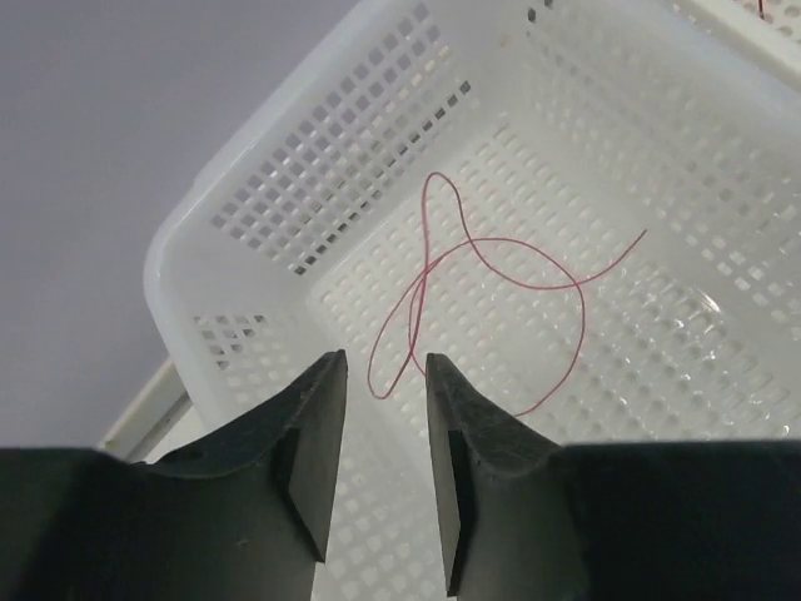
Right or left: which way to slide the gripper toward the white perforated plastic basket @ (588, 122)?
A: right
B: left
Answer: A
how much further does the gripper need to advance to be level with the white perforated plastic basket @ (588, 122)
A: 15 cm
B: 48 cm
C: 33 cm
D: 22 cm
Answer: A
